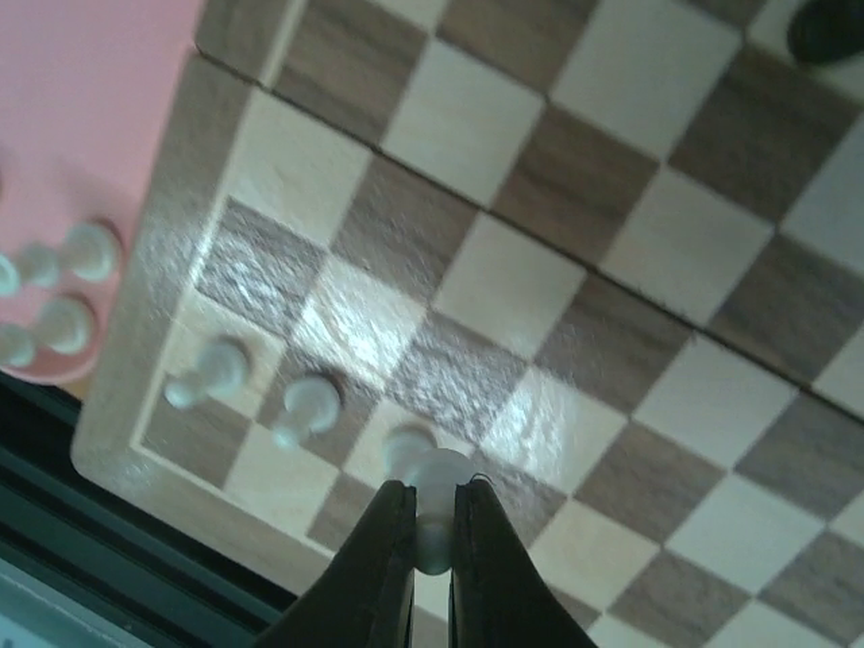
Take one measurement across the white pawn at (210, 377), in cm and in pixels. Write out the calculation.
Real size ~ 2.4 cm
Edges: (180, 408), (241, 347)
Size in the image = sqrt((241 - 180)**2 + (408 - 347)**2) = 86 px
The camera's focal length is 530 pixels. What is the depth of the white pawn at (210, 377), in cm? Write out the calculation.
Depth = focal length * real size / size in the image = 530 * 2.4 / 86 = 14.8 cm
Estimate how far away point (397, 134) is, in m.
0.13
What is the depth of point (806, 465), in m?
0.14
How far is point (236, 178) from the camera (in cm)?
13.9
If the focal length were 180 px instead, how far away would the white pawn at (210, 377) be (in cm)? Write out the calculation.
Depth = focal length * real size / size in the image = 180 * 2.4 / 86 = 5.0 cm
